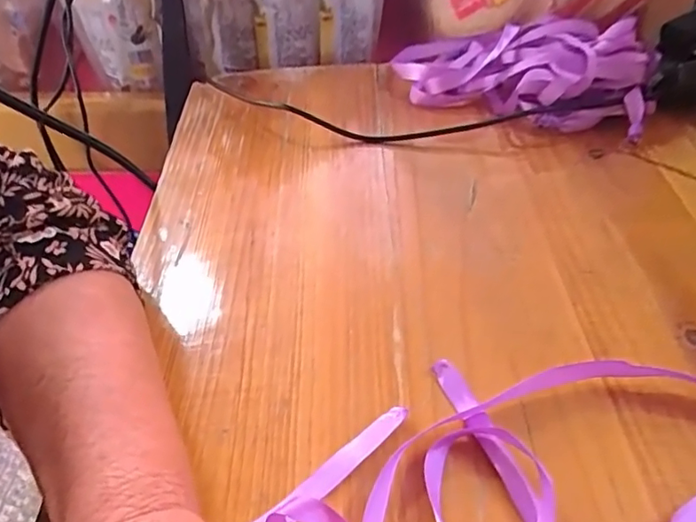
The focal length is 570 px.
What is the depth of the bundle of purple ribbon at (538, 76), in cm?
39.9
